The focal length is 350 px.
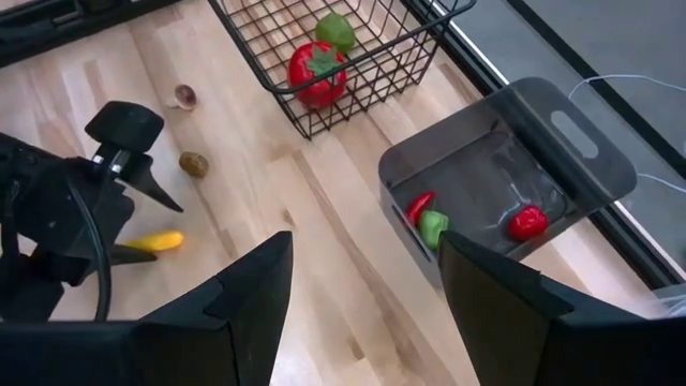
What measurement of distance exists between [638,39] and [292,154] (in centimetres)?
191.7

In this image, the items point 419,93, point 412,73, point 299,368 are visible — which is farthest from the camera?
point 419,93

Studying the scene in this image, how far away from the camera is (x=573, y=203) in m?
0.36

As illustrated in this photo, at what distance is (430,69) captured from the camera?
17.39 inches

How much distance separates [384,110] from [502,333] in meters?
0.37

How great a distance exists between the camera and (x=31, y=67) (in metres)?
0.45

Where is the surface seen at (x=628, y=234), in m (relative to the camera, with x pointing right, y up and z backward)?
(0.283, -0.043, -0.341)

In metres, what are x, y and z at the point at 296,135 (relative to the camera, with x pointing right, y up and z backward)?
(-0.052, 0.064, -0.407)

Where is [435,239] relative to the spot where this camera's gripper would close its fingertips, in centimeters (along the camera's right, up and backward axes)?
(7.8, -2.8, -22.2)

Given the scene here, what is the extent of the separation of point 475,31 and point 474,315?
1777 millimetres

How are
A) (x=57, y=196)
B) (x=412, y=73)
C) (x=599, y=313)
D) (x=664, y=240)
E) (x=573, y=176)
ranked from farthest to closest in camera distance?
1. (x=664, y=240)
2. (x=412, y=73)
3. (x=573, y=176)
4. (x=57, y=196)
5. (x=599, y=313)

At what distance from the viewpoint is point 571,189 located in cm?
36.2

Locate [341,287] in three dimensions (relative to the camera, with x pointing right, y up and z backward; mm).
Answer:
(0, -95, -342)

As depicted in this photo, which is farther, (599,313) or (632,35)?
(632,35)

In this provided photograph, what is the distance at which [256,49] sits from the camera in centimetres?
45.7

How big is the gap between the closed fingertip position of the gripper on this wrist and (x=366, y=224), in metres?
0.26

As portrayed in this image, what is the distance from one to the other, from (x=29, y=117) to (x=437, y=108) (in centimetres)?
49.5

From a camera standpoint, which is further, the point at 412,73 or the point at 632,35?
the point at 632,35

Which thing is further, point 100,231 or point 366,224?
point 366,224

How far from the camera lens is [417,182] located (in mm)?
380

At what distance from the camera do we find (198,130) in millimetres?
411

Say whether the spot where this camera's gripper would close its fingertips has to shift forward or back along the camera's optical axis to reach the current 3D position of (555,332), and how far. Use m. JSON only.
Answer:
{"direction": "back", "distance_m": 0.051}

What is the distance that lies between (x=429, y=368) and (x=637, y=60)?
6.068ft

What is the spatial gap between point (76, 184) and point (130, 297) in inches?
5.87

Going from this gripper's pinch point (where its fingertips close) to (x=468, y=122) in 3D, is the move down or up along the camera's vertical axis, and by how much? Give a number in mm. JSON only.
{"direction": "up", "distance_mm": 87}

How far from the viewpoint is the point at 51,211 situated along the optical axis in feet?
0.78

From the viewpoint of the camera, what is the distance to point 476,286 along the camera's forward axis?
8.3 centimetres
